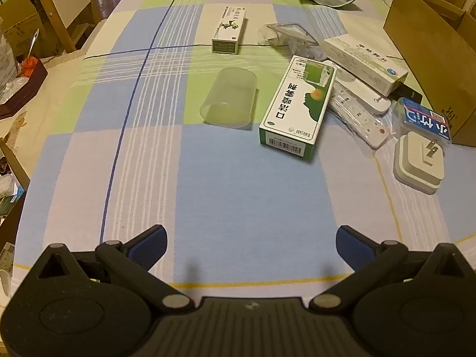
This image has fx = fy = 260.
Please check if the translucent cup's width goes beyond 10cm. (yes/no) no
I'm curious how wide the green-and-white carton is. My estimate is 5.3cm.
